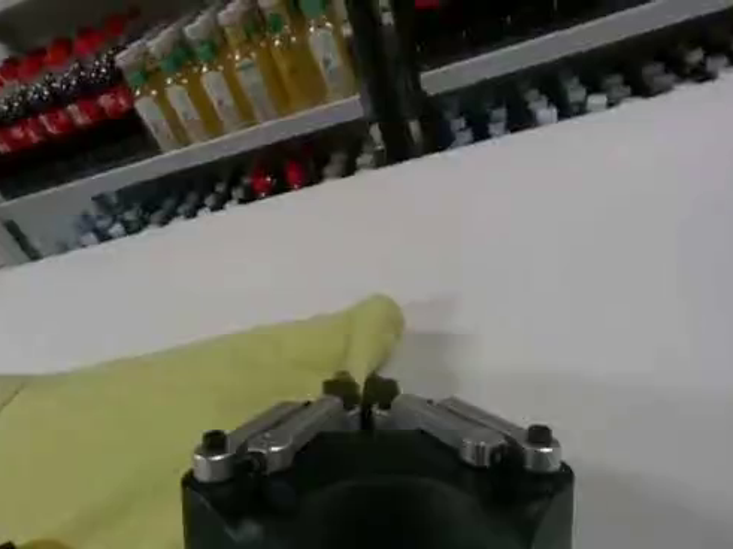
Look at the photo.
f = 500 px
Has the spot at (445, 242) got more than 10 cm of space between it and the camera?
Yes.
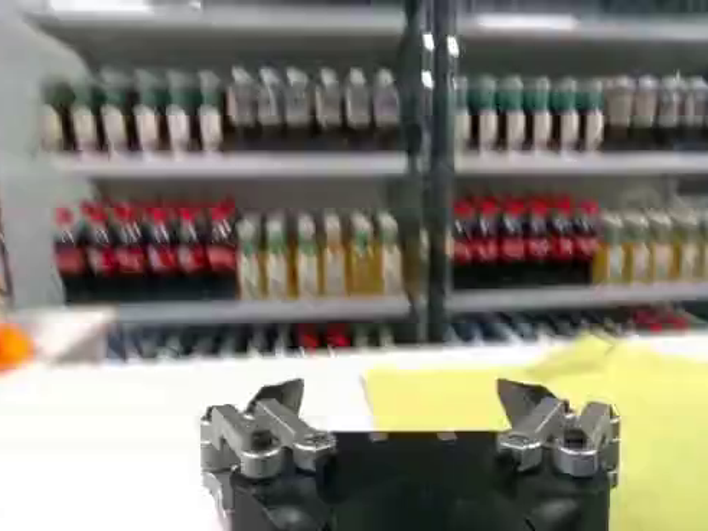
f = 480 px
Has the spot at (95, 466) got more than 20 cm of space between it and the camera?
Yes.
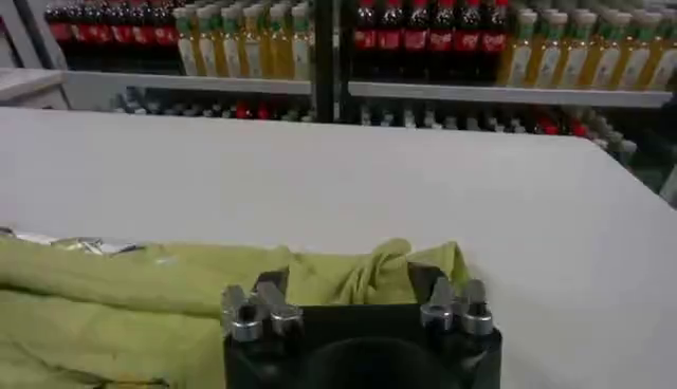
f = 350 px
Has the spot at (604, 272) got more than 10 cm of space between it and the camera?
Yes.
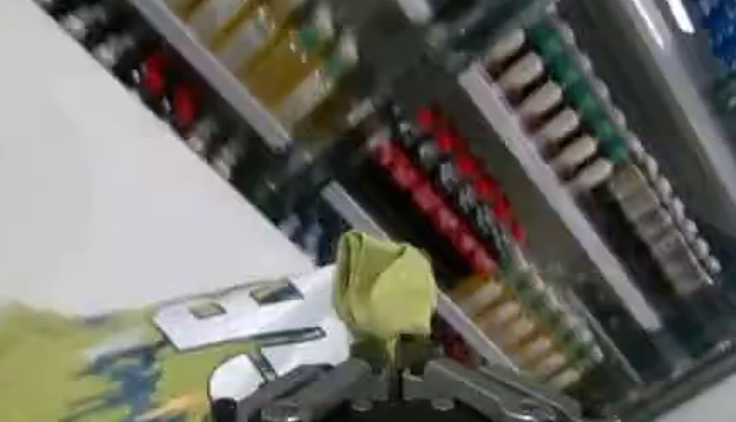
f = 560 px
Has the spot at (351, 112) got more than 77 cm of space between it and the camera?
Yes.
